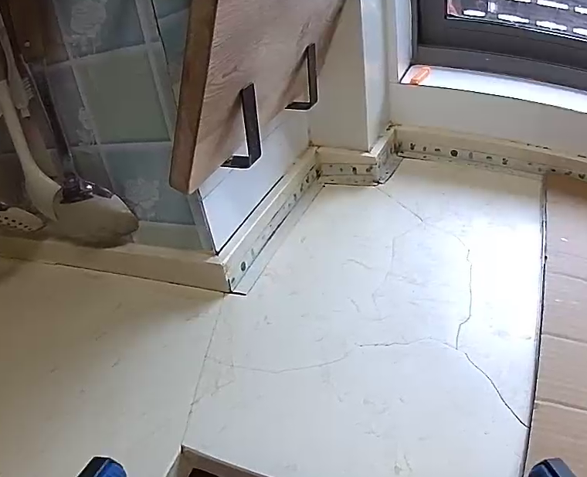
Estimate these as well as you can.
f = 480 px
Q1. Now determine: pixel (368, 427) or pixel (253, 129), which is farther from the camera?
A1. pixel (253, 129)

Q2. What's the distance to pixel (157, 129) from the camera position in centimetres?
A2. 43 cm

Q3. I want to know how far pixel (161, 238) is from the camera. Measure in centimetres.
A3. 52 cm

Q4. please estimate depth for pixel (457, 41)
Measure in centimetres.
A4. 74 cm

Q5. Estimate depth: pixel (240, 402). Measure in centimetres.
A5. 40 cm

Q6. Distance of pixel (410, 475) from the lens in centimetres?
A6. 32 cm

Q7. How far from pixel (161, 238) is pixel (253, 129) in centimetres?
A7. 17 cm

